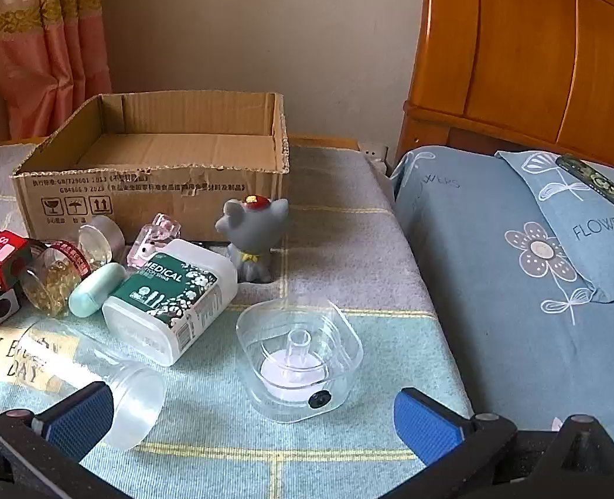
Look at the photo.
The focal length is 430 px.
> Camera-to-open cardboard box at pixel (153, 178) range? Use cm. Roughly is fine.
~34 centimeters.
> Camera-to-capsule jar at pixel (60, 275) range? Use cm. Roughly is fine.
~30 centimeters.
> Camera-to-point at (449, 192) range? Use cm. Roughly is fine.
~76 centimeters.
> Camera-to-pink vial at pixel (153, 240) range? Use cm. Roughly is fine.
~34 centimeters.
